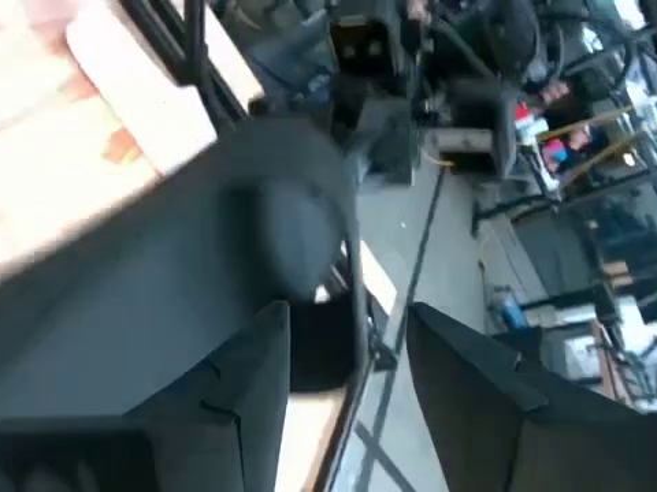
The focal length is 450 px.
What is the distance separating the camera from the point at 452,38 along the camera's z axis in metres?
0.317

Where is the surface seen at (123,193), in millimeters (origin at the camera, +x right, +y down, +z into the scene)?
(-228, -59, 491)

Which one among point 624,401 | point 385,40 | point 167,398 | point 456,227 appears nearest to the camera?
point 167,398

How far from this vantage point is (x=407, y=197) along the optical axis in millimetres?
3433

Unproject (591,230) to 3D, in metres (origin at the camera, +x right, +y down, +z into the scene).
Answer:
(2.689, -0.162, 4.619)

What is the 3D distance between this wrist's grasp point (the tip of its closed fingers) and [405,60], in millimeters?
229

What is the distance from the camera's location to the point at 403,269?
9.772 feet

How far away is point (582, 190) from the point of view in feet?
14.879

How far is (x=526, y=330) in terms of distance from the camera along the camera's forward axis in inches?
137.58

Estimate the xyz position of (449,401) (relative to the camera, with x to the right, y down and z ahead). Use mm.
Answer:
(22, 28, 82)

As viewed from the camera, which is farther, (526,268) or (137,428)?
(526,268)

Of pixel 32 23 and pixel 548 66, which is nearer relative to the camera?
pixel 548 66

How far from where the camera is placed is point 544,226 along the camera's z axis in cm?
484.8

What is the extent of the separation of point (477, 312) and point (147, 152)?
3680 mm

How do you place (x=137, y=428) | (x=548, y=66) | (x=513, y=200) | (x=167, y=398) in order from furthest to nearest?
1. (x=513, y=200)
2. (x=548, y=66)
3. (x=167, y=398)
4. (x=137, y=428)

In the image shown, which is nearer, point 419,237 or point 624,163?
point 419,237

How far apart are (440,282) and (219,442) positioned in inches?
136.28

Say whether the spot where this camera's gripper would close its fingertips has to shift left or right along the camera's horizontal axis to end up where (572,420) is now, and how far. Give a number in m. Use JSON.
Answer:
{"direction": "right", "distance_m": 0.021}

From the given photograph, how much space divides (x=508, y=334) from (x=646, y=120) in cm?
237.9

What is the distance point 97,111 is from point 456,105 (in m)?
0.415

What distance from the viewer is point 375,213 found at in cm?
293.4

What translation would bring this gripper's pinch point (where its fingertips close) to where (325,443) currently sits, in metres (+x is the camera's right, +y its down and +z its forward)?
(-0.013, 0.256, 0.512)

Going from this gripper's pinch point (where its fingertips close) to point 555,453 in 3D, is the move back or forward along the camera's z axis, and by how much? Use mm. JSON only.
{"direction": "back", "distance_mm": 57}

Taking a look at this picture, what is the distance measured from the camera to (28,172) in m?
0.412

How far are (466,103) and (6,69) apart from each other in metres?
0.440

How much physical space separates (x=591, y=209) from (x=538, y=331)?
186.6 cm

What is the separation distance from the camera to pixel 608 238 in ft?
15.050
